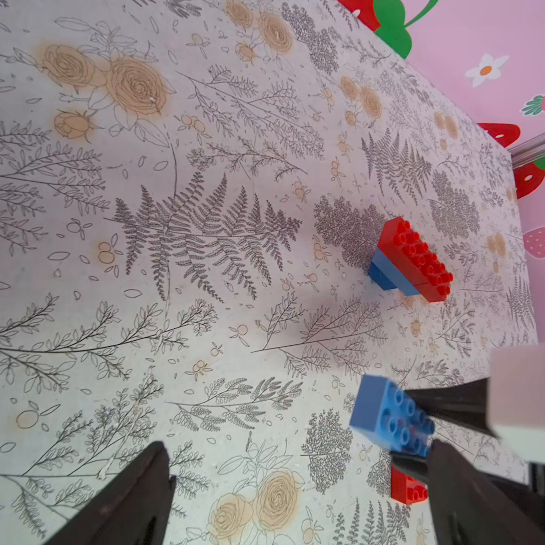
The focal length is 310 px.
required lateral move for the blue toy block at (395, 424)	right
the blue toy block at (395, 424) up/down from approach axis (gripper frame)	down 6.9 cm
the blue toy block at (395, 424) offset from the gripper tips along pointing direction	6.5 cm
